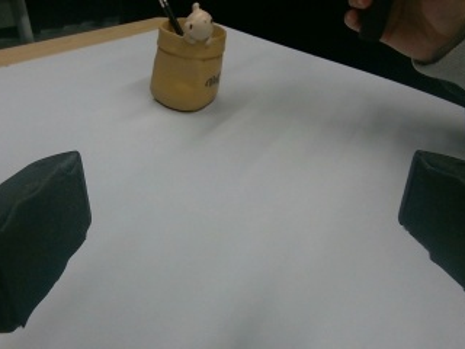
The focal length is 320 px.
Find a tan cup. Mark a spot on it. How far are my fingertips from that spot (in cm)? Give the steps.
Where the fingertips would meet: pixel (250, 180), depth: about 11.2 cm
Tan cup: pixel (185, 82), depth: about 32.8 cm
Ahead = object depth - fingertip depth = 32.8 - 11.2 = 21.6 cm
Right of the fingertips: about -4.9 cm
Down from the fingertips: about -9.8 cm
Straight-line distance = sqrt(ahead^2 + right^2 + down^2) = sqrt(21.6^2 + (-4.9)^2 + (-9.8)^2) = 24.2 cm
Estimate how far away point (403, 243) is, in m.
0.249
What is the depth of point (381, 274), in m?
0.222
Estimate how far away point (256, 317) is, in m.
0.184
